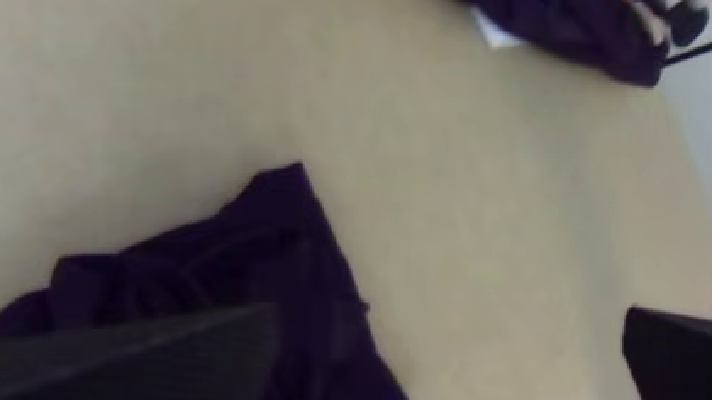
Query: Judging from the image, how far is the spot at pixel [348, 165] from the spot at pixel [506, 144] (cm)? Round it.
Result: About 13 cm
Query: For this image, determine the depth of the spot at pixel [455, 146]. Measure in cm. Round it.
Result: About 36 cm
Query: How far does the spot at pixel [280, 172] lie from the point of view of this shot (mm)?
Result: About 279 mm
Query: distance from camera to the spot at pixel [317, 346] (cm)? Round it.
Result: About 26 cm
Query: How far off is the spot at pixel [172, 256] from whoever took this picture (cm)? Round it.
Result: About 24 cm
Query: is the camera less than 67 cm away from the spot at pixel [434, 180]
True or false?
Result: True
